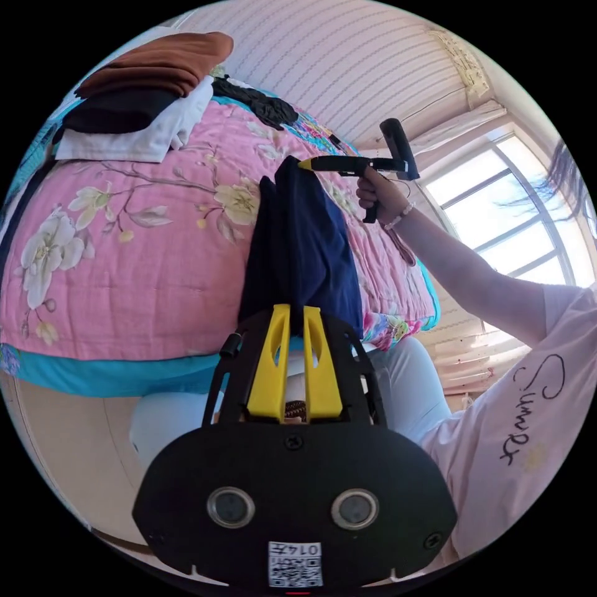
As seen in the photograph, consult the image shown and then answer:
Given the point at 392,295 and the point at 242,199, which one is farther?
the point at 392,295

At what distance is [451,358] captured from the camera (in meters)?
1.311

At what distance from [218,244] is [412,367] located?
2.062ft

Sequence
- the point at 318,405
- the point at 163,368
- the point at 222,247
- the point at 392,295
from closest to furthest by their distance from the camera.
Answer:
the point at 318,405
the point at 163,368
the point at 222,247
the point at 392,295

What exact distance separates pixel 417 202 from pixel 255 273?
239.6cm

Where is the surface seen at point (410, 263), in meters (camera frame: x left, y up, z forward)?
(-0.566, 0.217, 0.794)

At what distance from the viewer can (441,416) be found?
1.087ft

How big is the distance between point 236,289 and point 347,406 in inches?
8.10

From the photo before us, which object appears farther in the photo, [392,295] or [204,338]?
[392,295]

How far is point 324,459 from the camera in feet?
0.134

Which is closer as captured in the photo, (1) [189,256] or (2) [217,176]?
(1) [189,256]

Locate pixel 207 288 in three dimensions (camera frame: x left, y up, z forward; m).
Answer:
(0.117, 0.020, 0.201)

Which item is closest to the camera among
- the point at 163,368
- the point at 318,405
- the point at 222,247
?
the point at 318,405

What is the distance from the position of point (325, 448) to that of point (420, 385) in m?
0.567

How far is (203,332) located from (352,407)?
0.623ft

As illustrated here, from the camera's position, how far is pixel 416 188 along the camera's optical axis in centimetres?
162.9

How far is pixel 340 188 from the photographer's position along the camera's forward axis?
610mm

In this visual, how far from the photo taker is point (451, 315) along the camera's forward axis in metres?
1.448

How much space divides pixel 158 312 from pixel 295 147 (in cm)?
69.5

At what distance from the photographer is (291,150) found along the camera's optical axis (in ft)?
1.568

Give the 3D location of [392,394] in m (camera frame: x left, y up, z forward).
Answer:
(-0.279, -0.274, 0.455)

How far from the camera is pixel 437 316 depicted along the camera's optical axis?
1006 millimetres

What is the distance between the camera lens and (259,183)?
30.9cm
